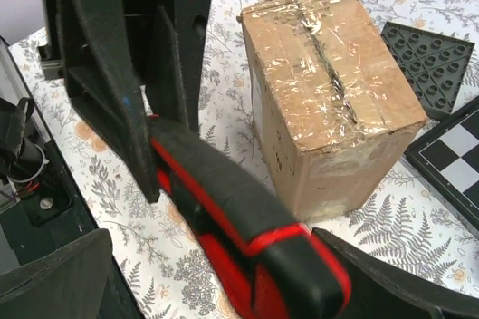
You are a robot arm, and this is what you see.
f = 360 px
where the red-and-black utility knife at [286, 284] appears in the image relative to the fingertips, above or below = below
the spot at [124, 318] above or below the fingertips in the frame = below
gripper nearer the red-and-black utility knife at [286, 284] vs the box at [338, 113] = red-and-black utility knife
